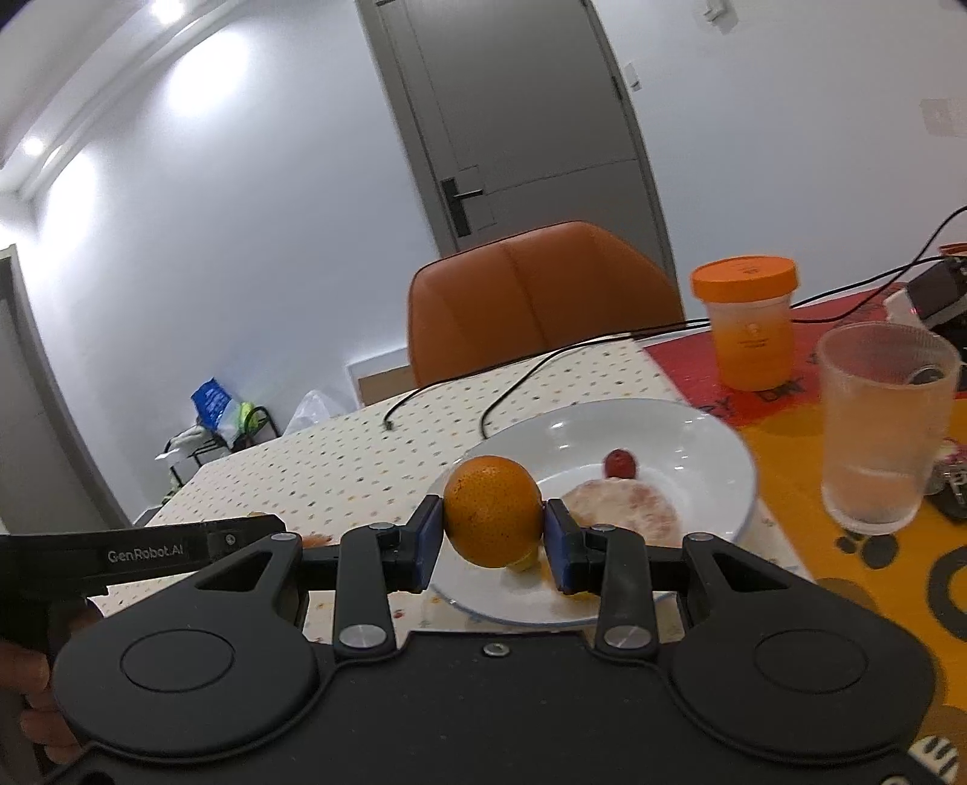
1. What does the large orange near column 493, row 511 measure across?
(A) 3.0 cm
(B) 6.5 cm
(A) 3.0 cm
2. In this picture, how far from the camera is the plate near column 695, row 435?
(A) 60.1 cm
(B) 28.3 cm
(B) 28.3 cm
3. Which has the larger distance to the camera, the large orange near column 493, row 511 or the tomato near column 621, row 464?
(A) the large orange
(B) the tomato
(B) the tomato
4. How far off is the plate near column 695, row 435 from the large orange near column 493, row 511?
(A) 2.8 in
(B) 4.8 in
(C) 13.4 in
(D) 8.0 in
(D) 8.0 in
